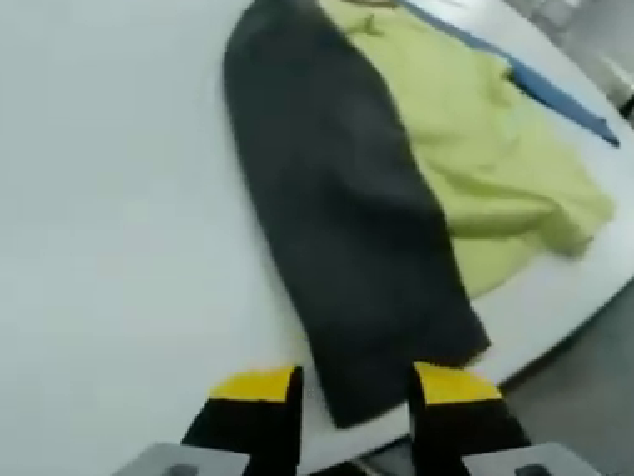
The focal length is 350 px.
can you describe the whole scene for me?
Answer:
a few pieces of fabric or clothing are lying on a white surface with a curved edge, including a dark one, a yellow-green one and a bit of blue. two gripper fingers with yellow and black parts reach in from the bottom, near the end of the dark fabric. the picture is a little blurry.
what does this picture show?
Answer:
a gripper is right by some dark and yellow-green clothing or cloth laid out on a white table.
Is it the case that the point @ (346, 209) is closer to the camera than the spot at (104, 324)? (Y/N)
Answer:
N
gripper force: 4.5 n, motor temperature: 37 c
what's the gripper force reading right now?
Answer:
the gripper force is 4.5 n.
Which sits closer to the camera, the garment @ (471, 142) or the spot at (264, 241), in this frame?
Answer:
the spot at (264, 241)
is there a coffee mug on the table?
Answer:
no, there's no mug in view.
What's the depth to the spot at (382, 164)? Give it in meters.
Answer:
approximately 0.189 meters
